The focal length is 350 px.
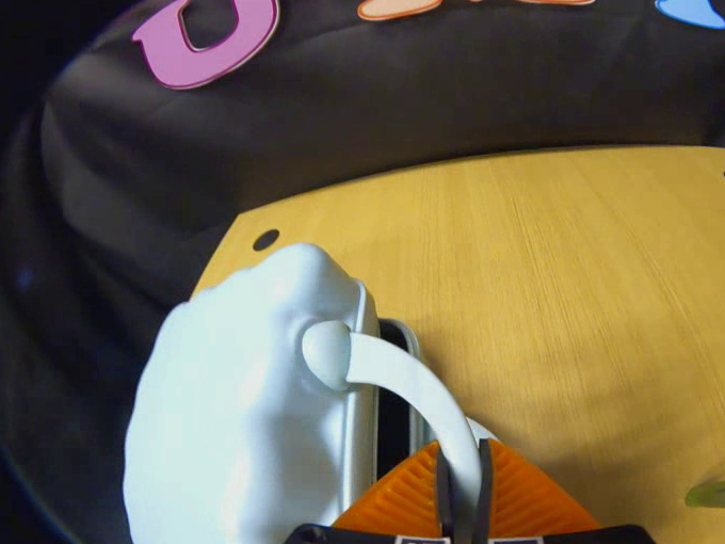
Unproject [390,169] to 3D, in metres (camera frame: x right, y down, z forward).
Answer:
(0.035, -0.181, 0.510)

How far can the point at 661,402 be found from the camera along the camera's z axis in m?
0.144

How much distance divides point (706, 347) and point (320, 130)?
54.6 cm

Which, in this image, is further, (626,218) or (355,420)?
(626,218)

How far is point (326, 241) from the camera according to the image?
430 millimetres

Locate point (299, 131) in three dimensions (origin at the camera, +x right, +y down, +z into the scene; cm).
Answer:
(-11.0, -23.6, 47.4)

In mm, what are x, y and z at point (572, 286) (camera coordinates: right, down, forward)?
(174, 11, 246)

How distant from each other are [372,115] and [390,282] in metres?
0.286

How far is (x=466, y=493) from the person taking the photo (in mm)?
93

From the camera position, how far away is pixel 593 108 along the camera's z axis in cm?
35.3

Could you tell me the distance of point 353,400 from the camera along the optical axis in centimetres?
14.7

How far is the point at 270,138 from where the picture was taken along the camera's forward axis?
487 millimetres

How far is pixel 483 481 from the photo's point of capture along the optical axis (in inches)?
3.49

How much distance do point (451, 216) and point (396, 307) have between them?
0.146m

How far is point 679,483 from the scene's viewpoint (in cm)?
9.9

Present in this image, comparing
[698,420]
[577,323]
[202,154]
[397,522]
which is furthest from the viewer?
[202,154]

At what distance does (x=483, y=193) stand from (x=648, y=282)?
0.739 ft

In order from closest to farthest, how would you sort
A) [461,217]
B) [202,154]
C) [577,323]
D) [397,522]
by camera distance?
[397,522] → [577,323] → [461,217] → [202,154]

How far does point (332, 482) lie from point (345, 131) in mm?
479

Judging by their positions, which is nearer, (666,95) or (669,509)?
(669,509)

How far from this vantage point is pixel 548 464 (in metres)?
0.157

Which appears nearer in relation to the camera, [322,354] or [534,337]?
[322,354]

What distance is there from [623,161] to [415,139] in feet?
0.981
